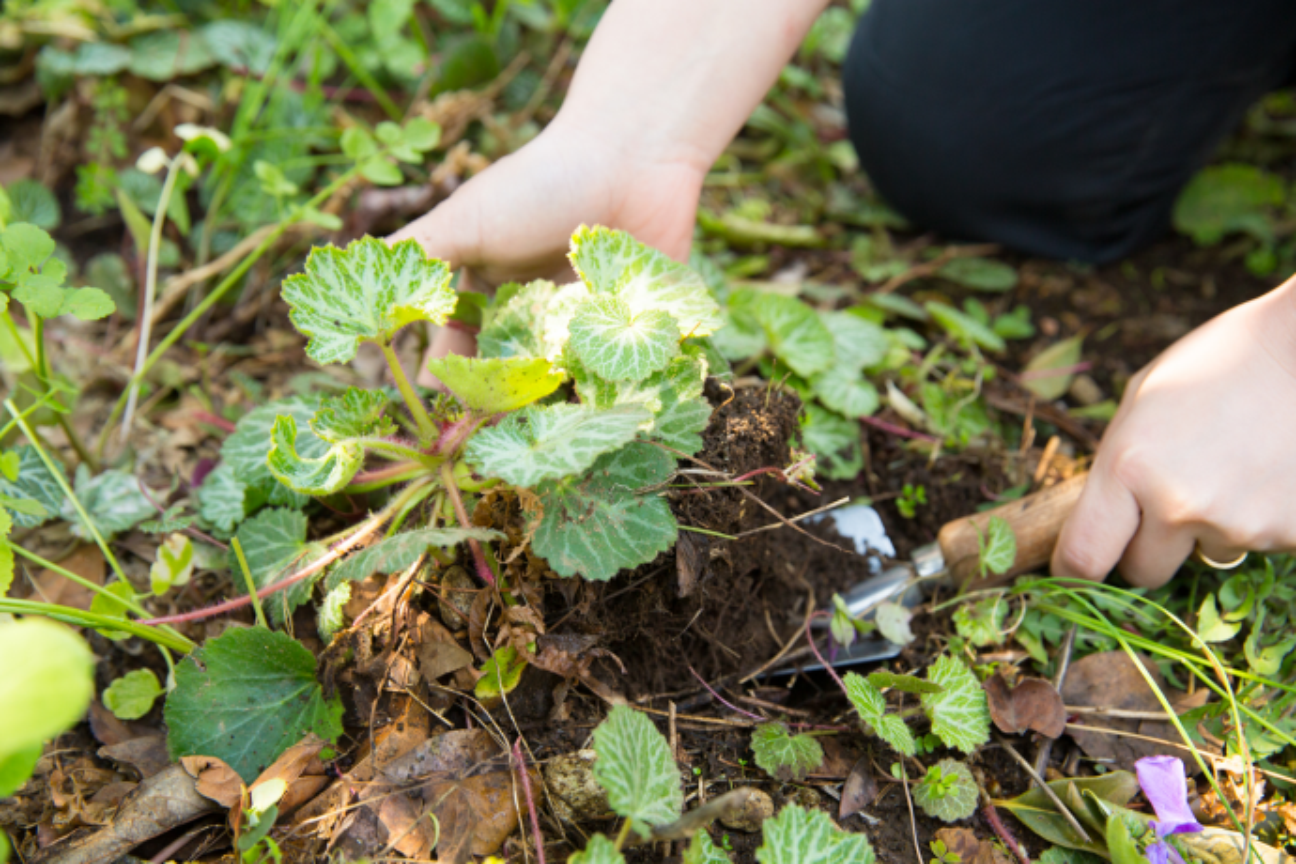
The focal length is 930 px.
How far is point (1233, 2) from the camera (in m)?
0.628
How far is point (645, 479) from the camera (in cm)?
37.1
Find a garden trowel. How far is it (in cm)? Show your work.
Position in the image: (943, 560)
Edges: (786, 669), (1079, 496)
Apparent size = √((1079 - 786)² + (669 - 496)²) = 340 px
Physical size ≈ 17.4 cm
Depth = focal length · physical size / apparent size = 930 · 17.4 / 340 = 47.6 cm
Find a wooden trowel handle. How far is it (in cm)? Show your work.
Position in the image: (1026, 530)
Edges: (945, 568), (1086, 476)
Apparent size = √((1086 - 945)² + (568 - 476)²) = 168 px
Physical size ≈ 8.6 cm
Depth = focal length · physical size / apparent size = 930 · 8.6 / 168 = 47.6 cm
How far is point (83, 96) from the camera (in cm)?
68.4
